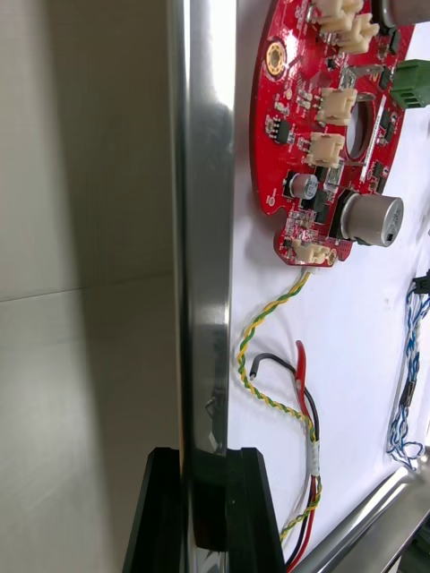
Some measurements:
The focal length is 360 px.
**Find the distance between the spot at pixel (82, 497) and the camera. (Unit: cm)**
about 12 cm

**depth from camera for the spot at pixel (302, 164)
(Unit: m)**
about 0.12 m

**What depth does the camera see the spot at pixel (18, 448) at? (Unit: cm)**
about 10 cm

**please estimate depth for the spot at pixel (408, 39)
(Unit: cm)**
about 15 cm

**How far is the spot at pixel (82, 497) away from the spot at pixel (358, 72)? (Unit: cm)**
about 19 cm

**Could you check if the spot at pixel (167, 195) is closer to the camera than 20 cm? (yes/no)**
yes

